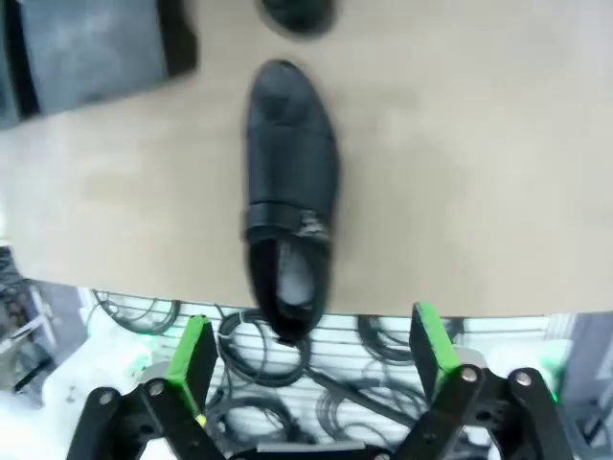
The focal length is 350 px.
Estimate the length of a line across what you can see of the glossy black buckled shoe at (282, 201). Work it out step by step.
Physical size ≈ 8.2 cm
Edge pixels: (248, 201), (334, 202)
Apparent size = √((334 − 248)² + (202 − 201)²) = 86 px
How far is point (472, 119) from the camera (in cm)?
30.0
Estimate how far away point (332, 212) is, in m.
0.33
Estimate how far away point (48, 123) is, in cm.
40.5
